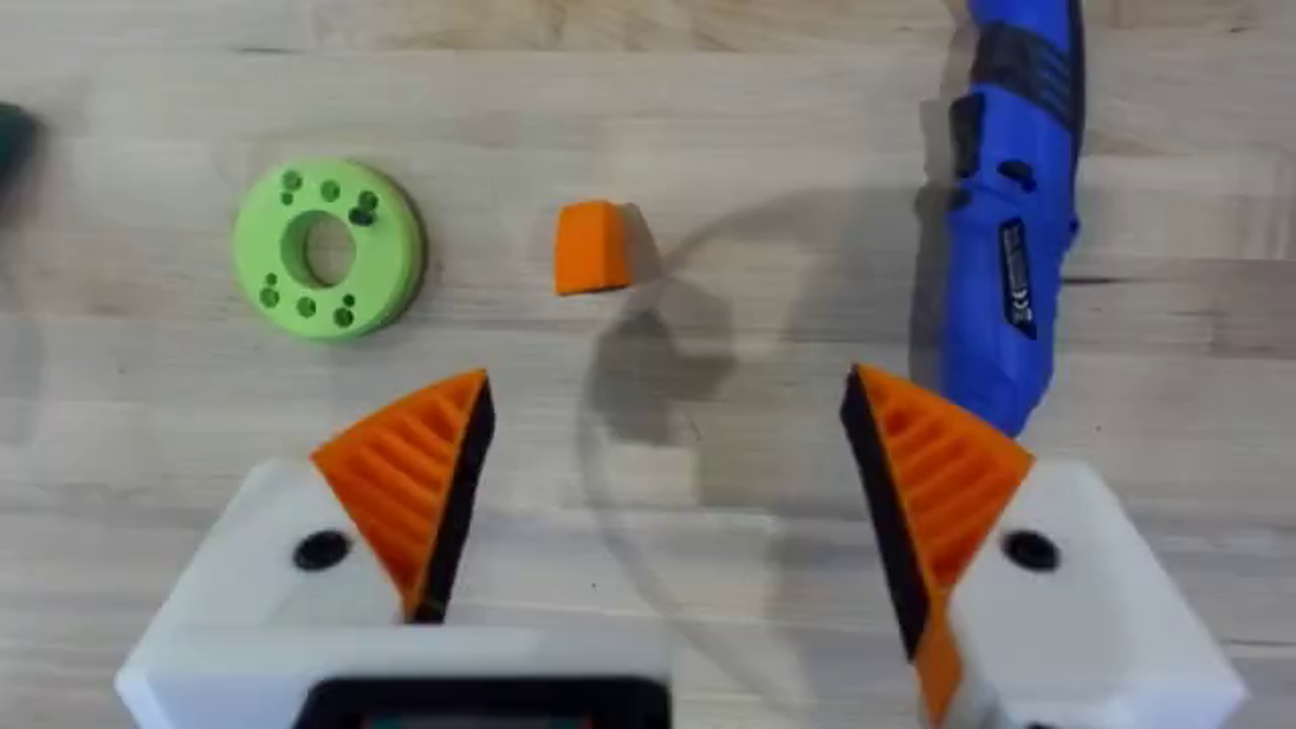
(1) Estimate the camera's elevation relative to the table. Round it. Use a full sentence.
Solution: The lens's height over the table is 37 centimeters.
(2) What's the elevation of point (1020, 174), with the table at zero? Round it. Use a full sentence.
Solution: Relative to the table, the height of point (1020, 174) is 4 centimeters.
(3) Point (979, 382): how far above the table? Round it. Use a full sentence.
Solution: Measured up from the table, point (979, 382) is at 4 centimeters.
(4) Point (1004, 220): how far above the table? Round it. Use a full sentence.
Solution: Point (1004, 220) is 4 centimeters above the table.
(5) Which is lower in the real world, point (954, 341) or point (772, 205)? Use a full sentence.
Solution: The one that's lower is point (772, 205).
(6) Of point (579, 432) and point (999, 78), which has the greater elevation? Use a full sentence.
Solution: Of point (579, 432) and point (999, 78), point (999, 78) is higher.
